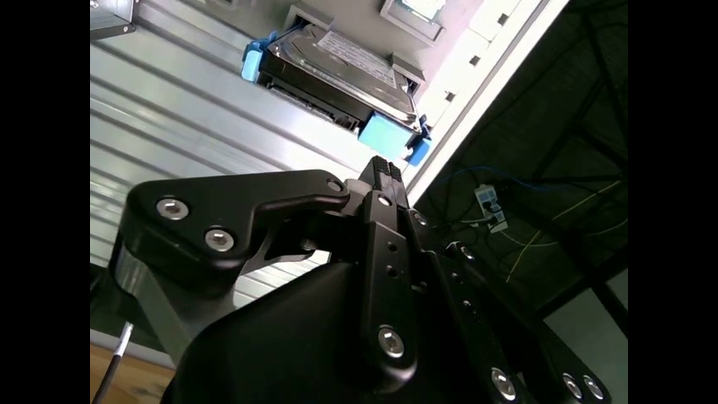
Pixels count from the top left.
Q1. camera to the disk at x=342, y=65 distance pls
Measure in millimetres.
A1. 211

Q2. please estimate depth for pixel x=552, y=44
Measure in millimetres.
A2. 1044

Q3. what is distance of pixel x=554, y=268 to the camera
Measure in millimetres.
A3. 1536

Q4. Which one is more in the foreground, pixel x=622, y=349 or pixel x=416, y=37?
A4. pixel x=416, y=37

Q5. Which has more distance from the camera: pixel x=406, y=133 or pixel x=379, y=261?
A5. pixel x=406, y=133

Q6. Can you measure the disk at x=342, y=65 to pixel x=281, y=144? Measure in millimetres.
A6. 185

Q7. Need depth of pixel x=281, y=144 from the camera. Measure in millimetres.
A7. 377

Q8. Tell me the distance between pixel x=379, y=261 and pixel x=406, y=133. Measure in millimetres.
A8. 125

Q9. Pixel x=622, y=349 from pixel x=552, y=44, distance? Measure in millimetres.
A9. 1209

